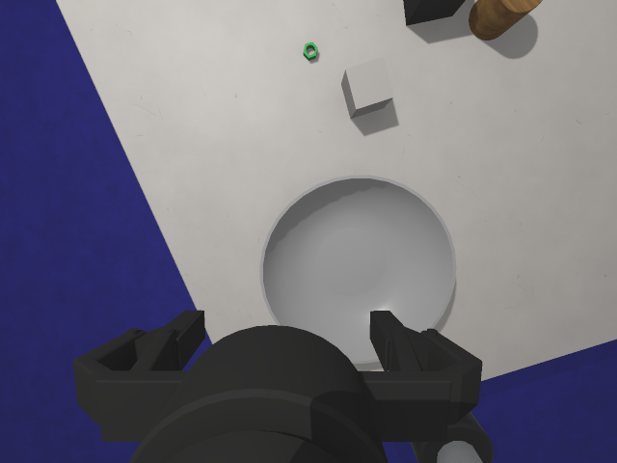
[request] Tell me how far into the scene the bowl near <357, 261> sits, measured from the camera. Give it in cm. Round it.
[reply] About 30 cm from the camera.
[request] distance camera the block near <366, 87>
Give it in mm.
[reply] Depth: 245 mm.
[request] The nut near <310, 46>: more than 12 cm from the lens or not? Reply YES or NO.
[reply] YES.
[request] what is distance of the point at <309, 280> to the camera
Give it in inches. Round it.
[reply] I'd estimate 12 in.
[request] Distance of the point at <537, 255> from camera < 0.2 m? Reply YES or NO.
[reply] NO.
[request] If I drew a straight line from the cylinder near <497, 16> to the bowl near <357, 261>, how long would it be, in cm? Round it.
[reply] ~26 cm
